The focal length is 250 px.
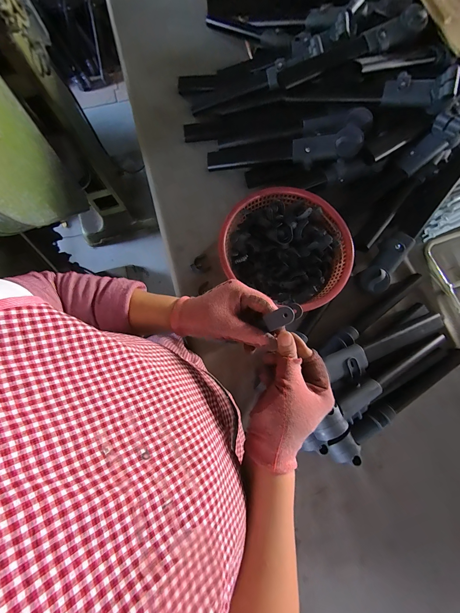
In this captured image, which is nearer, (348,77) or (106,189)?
(348,77)

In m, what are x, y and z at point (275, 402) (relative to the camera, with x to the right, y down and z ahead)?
(0.047, 0.099, 0.259)

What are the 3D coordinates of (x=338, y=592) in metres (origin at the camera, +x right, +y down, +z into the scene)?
(0.218, 0.575, 0.505)

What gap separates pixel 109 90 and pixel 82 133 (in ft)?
4.05

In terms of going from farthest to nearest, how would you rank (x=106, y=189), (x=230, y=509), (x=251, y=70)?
(x=106, y=189), (x=251, y=70), (x=230, y=509)

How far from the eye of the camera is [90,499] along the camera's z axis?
0.480ft

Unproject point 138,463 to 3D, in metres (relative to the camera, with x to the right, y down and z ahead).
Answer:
(-0.064, 0.111, 0.178)

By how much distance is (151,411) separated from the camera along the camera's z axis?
8.04 inches

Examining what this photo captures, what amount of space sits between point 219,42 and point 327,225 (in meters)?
0.79

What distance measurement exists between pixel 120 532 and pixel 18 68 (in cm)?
108.7

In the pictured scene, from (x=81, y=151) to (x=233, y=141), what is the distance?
0.70m

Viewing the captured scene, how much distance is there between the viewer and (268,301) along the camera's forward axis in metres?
0.29

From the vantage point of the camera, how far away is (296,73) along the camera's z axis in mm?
635

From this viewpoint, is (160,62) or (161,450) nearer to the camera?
(161,450)

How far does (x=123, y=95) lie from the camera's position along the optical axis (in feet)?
5.94

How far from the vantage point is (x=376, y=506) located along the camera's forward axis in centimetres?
52.8

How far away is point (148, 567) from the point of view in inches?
5.79

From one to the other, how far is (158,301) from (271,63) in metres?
0.81

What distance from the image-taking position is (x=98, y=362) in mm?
202

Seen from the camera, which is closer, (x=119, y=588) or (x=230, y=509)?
(x=119, y=588)

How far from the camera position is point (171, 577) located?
0.489ft

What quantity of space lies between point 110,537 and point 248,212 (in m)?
0.62

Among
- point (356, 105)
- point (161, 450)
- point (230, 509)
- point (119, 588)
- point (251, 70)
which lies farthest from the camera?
point (251, 70)
